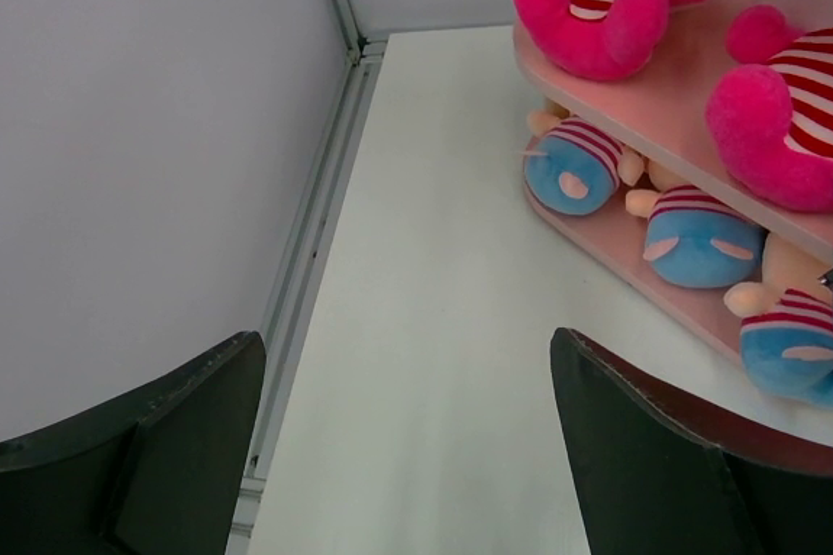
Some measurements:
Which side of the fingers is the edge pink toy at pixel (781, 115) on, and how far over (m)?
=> 0.188 m to the right
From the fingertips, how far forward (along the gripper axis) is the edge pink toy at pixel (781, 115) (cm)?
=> ~16.2 cm
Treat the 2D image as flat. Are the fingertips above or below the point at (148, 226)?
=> below
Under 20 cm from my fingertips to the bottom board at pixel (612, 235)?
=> no
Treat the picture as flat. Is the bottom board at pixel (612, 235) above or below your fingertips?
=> above
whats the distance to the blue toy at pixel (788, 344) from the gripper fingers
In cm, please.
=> ~33.8 cm
